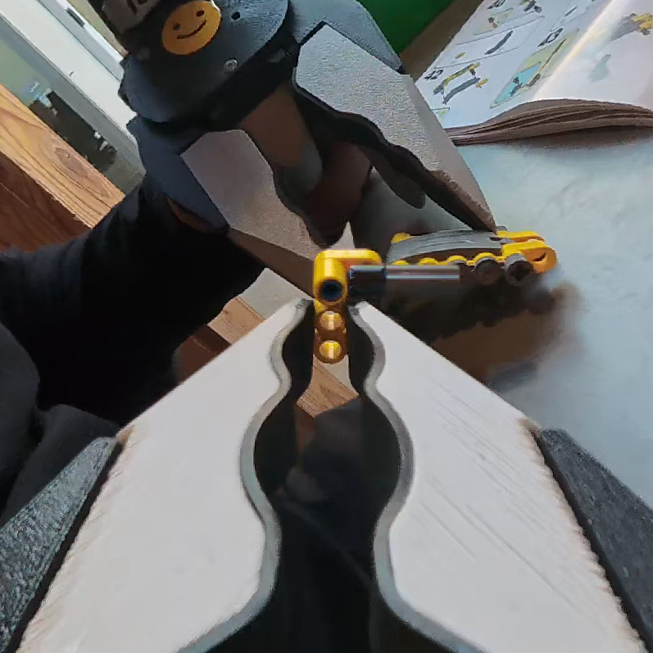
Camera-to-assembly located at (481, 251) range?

About 0.189 meters

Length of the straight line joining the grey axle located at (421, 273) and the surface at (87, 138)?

About 5.021 meters

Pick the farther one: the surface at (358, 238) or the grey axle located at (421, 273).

The surface at (358, 238)

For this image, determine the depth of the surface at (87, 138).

About 4.707 meters

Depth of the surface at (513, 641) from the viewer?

About 0.065 meters

